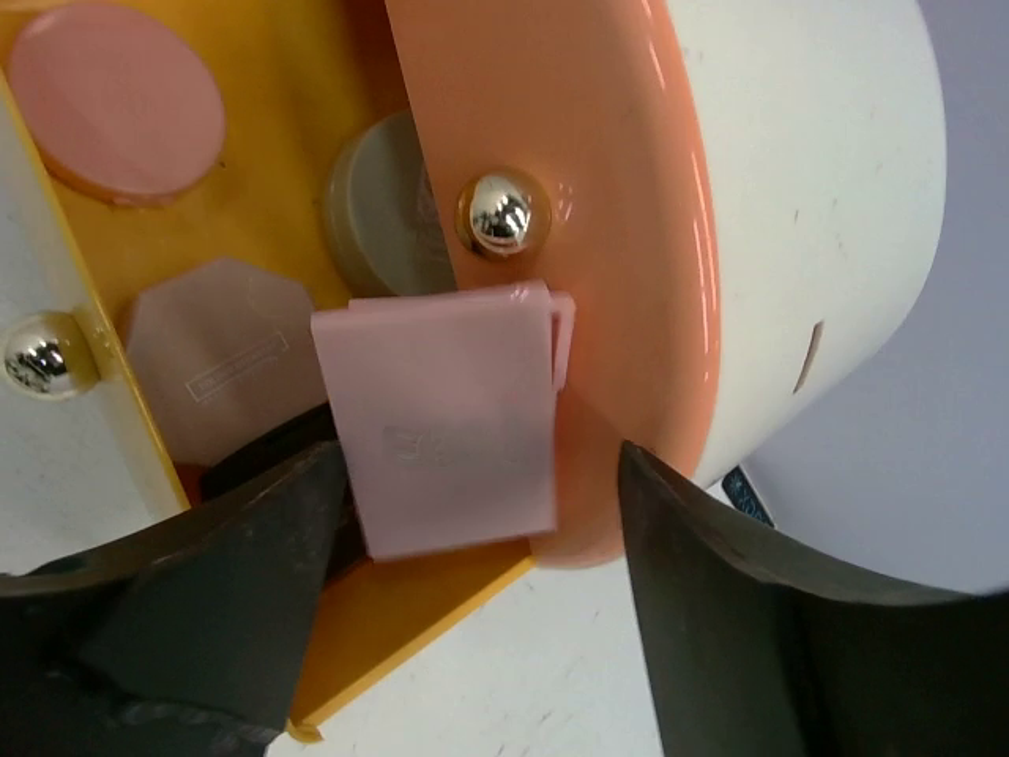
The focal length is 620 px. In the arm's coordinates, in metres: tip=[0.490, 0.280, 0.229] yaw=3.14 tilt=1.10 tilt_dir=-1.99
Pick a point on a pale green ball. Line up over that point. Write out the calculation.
Pale green ball: at (379, 205)
Spot straight below the gripper: (478, 456)
Offset right in the picture: about 0.006 m (measured parallel to the ground, though from here the point appears left of the landing spot)
Offset up in the picture: about 0.083 m
Picture right, in the arm's axes = (cos(yaw), sin(yaw)) = (cos(3.14), sin(3.14)) = (-1.000, 0.002)
Picture up, in the arm's axes = (-sin(yaw), cos(yaw)) = (-0.002, -1.000)
Move = offset right * picture right + offset up * picture up = 0.006 * (-1.000, 0.002) + 0.083 * (-0.002, -1.000) = (-0.006, -0.083) m
Target = tip + move = (0.490, 0.280) + (-0.006, -0.083) = (0.484, 0.197) m
Length of the move = sqrt((-0.006)^2 + (-0.083)^2) = 0.083 m
Already lined up (within 0.02 m)? 0.083 >= 0.02, so no
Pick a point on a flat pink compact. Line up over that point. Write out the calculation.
Flat pink compact: at (442, 410)
Spot straight below the gripper: (478, 456)
Offset right in the picture: about -0.013 m
Offset up in the picture: about 0.010 m
Picture right, in the arm's axes = (cos(yaw), sin(yaw)) = (cos(3.14), sin(3.14)) = (-1.000, 0.002)
Picture up, in the arm's axes = (-sin(yaw), cos(yaw)) = (-0.002, -1.000)
Move = offset right * picture right + offset up * picture up = -0.013 * (-1.000, 0.002) + 0.010 * (-0.002, -1.000) = (0.013, -0.010) m
Target = tip + move = (0.490, 0.280) + (0.013, -0.010) = (0.503, 0.270) m
Length of the move = sqrt(0.013^2 + (-0.010)^2) = 0.016 m
Already lined up (within 0.02 m)? 0.016 < 0.02, so yes
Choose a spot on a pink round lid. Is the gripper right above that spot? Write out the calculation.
Pink round lid: at (111, 98)
Spot straight below the gripper: (478, 456)
Offset right in the picture: about -0.073 m
Offset up in the picture: about 0.097 m
Picture right, in the arm's axes = (cos(yaw), sin(yaw)) = (cos(3.14), sin(3.14)) = (-1.000, 0.002)
Picture up, in the arm's axes = (-sin(yaw), cos(yaw)) = (-0.002, -1.000)
Move = offset right * picture right + offset up * picture up = -0.073 * (-1.000, 0.002) + 0.097 * (-0.002, -1.000) = (0.073, -0.097) m
Target = tip + move = (0.490, 0.280) + (0.073, -0.097) = (0.563, 0.183) m
Length of the move = sqrt(0.073^2 + (-0.097)^2) = 0.121 m
Lined up (within 0.02 m)? 0.121 >= 0.02, so no
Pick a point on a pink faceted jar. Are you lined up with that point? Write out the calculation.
Pink faceted jar: at (213, 355)
Spot straight below the gripper: (478, 456)
Offset right in the picture: about -0.045 m
Offset up in the picture: about 0.027 m
Picture right, in the arm's axes = (cos(yaw), sin(yaw)) = (cos(3.14), sin(3.14)) = (-1.000, 0.002)
Picture up, in the arm's axes = (-sin(yaw), cos(yaw)) = (-0.002, -1.000)
Move = offset right * picture right + offset up * picture up = -0.045 * (-1.000, 0.002) + 0.027 * (-0.002, -1.000) = (0.045, -0.027) m
Target = tip + move = (0.490, 0.280) + (0.045, -0.027) = (0.535, 0.253) m
Length of the move = sqrt(0.045^2 + (-0.027)^2) = 0.052 m
Lined up (within 0.02 m)? 0.052 >= 0.02, so no
